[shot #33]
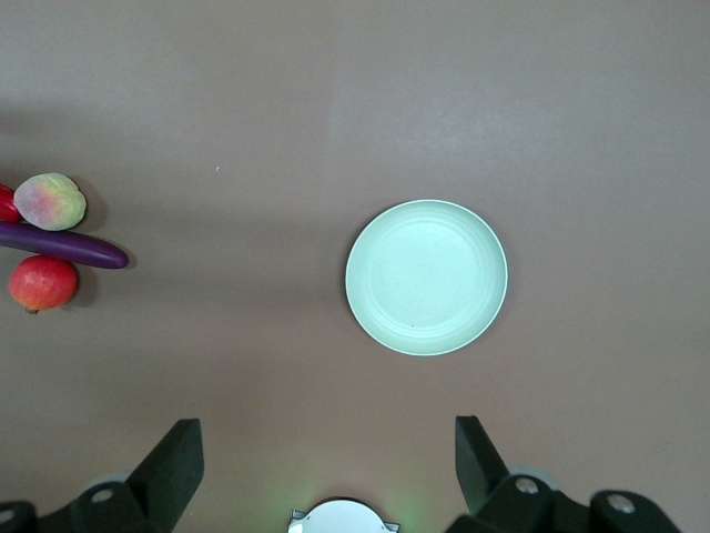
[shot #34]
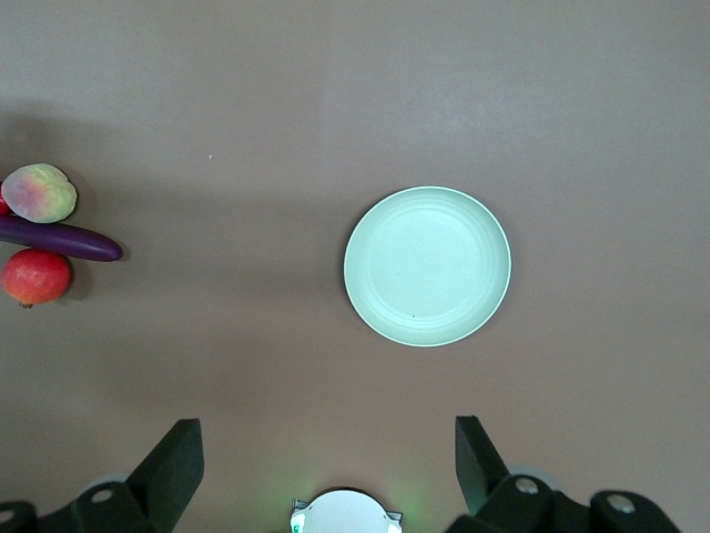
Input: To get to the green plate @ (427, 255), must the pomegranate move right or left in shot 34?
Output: Right
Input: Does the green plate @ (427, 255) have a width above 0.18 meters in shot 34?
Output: Yes
